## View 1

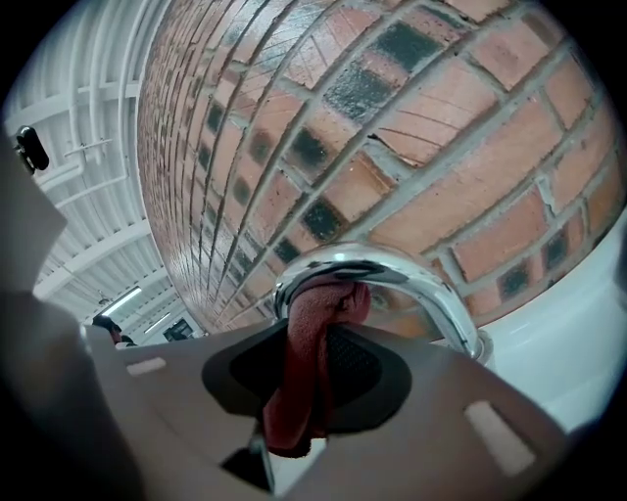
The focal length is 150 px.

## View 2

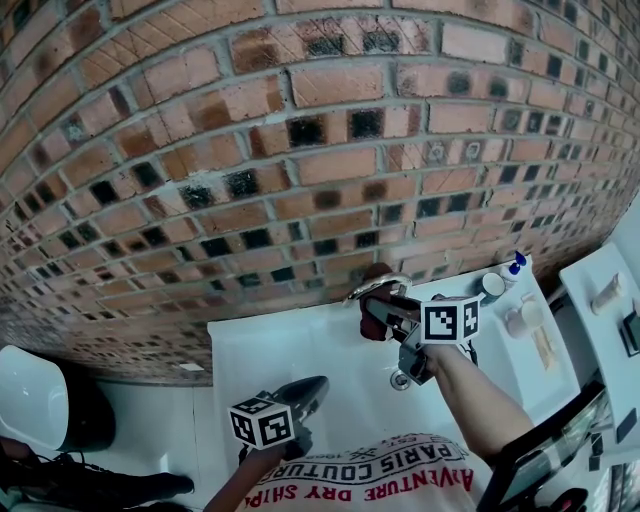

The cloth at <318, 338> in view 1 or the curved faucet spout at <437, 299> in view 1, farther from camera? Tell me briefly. The cloth is deeper.
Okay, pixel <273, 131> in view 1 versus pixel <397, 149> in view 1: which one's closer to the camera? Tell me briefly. Pixel <397, 149> in view 1, it seems.
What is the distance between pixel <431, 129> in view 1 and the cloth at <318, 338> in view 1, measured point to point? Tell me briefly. Straight line: 7 inches.
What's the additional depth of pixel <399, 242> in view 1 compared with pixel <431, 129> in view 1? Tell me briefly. Around 2 inches, I think.
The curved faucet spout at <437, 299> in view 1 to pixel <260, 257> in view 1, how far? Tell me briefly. About 10 inches.
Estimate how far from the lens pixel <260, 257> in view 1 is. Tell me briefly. Somewhere near 10 inches.
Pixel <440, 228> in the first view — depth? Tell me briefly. It's 4 inches away.
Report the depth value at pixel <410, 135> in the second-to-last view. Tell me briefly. The depth is 3 inches.
